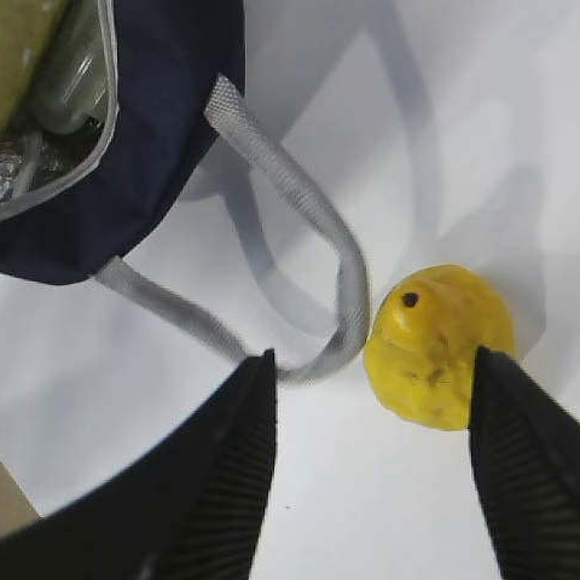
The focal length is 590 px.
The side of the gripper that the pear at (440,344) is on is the right.
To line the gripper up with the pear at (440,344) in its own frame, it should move 1.2 in right and 2.2 in down.
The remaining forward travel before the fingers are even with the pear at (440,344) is 4.2 in.
